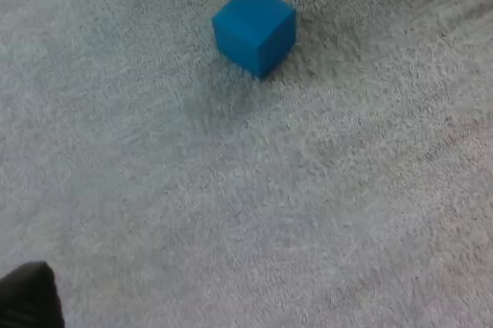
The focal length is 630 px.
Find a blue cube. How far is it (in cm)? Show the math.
Location: (255, 26)
Edge pixels: (226, 5), (286, 54)
Span in pixels = √((286 − 226)² + (54 − 5)²) = 77 px
Real span ≈ 4.7 cm
Depth = focal length × real span / span in pixels = 630 × 4.7 / 77 = 38.5 cm
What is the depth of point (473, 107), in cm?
36.6
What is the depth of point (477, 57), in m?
0.38
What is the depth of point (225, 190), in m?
0.36
